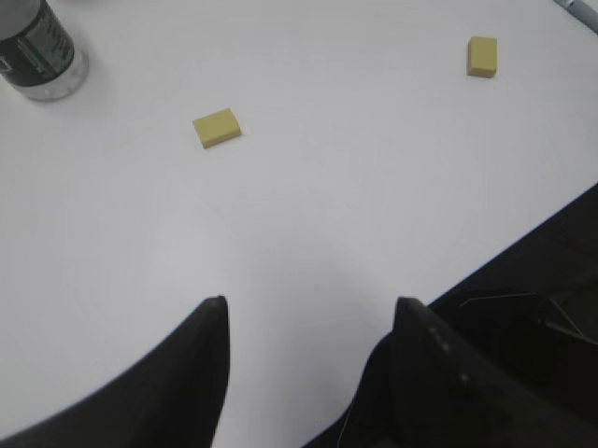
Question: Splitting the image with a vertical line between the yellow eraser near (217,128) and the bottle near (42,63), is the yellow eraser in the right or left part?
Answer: right

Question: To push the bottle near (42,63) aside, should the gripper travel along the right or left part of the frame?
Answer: left

